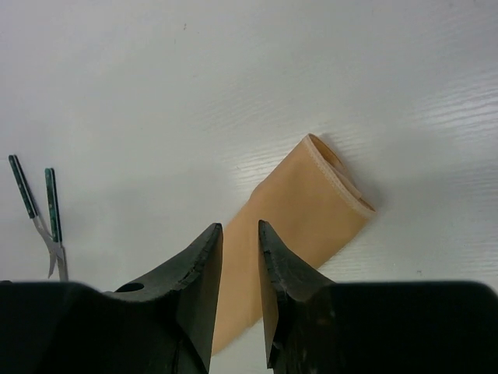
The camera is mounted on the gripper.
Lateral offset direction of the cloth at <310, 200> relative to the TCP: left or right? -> right
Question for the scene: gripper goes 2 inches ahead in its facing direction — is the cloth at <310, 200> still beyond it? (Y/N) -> Y
